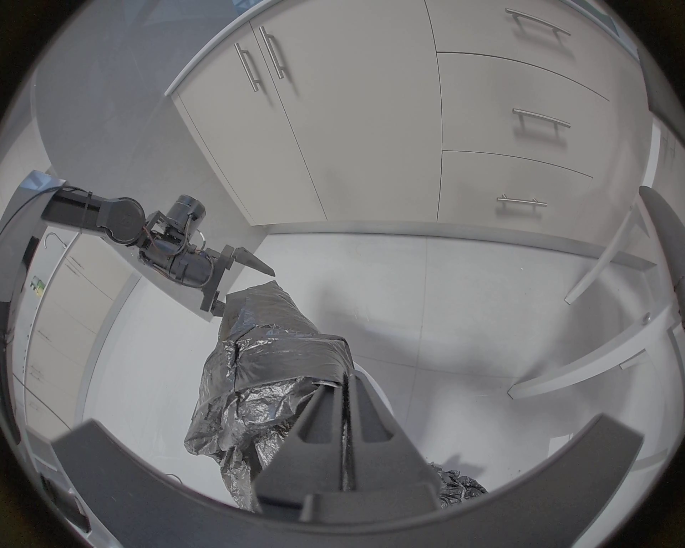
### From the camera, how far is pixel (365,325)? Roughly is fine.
Roughly 507 mm

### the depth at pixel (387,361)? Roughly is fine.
Roughly 434 mm

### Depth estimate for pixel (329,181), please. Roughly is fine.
Roughly 530 mm

